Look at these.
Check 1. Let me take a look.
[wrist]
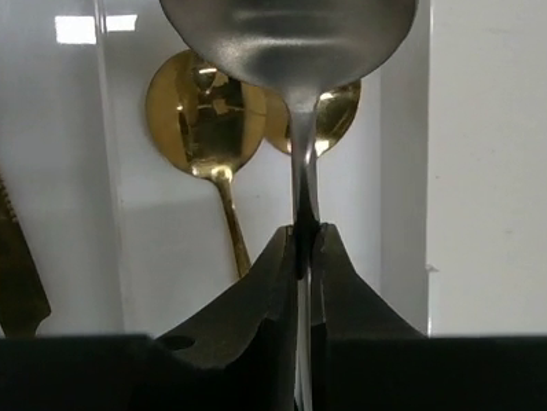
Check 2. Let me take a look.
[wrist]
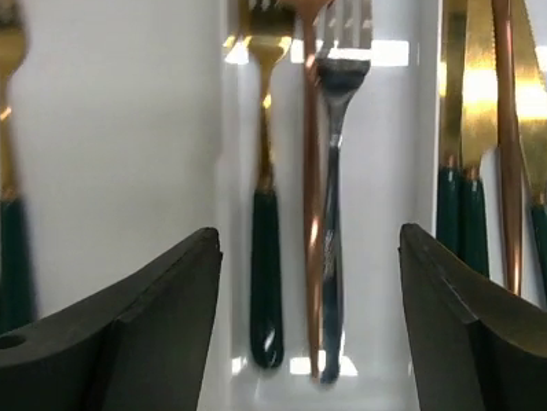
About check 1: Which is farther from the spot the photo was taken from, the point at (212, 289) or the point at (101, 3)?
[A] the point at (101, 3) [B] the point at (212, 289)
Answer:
B
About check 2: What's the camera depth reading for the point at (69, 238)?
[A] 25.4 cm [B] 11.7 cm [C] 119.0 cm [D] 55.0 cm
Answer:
A
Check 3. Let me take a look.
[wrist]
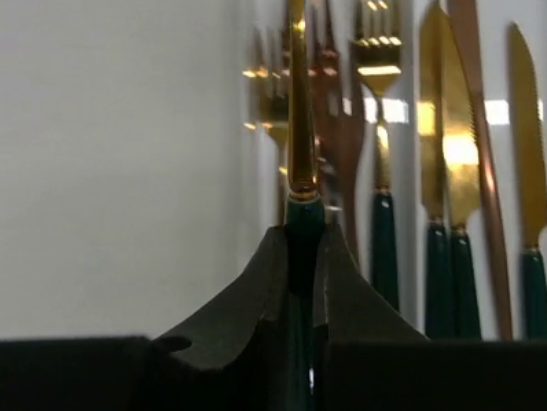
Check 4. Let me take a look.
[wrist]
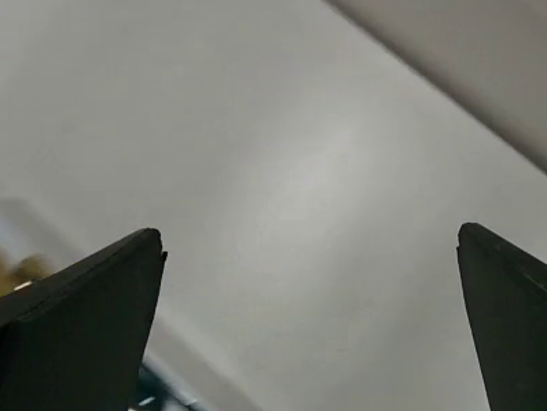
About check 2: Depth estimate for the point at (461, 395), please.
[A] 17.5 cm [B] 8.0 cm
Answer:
B
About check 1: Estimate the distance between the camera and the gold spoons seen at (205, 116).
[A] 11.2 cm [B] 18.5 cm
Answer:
B
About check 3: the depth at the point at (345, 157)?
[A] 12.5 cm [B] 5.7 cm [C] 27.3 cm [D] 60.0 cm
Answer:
C
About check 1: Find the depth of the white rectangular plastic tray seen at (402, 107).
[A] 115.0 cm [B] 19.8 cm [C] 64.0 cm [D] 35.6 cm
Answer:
B
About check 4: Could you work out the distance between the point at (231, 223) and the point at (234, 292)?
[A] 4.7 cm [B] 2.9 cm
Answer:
A
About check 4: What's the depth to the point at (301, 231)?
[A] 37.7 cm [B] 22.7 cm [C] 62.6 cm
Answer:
A
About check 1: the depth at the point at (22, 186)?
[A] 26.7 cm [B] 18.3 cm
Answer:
B
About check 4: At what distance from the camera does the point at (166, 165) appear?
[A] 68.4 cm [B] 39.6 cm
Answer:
B
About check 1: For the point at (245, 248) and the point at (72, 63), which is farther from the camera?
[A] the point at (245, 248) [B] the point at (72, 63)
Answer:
A
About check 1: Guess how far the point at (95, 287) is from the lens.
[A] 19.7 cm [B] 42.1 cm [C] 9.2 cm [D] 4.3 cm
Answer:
A
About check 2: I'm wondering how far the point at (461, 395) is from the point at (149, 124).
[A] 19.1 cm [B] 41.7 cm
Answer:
A
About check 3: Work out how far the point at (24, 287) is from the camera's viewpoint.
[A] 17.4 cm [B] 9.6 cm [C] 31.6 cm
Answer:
C
